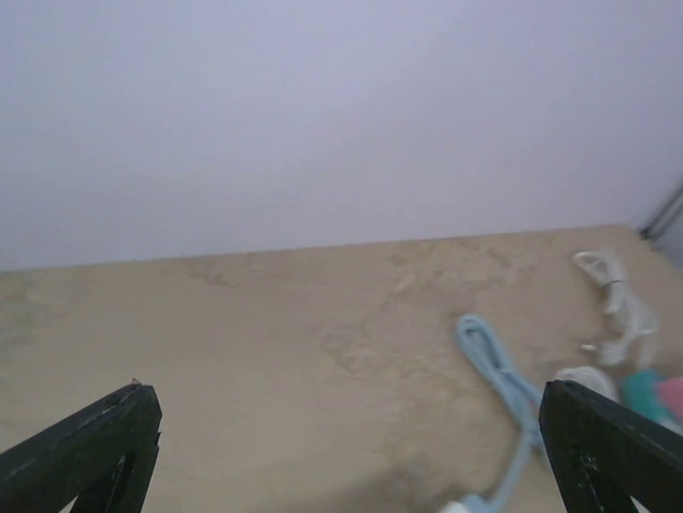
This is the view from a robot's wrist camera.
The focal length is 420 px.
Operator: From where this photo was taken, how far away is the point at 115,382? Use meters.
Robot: 0.446 m.
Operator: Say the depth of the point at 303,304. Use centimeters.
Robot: It's roughly 55.9 cm from the lens.
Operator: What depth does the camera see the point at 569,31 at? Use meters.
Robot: About 0.490 m.
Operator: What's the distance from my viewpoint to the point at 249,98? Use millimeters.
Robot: The point at 249,98 sits about 452 mm away.
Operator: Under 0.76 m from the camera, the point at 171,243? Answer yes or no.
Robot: yes
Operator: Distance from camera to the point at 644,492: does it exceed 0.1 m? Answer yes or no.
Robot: no
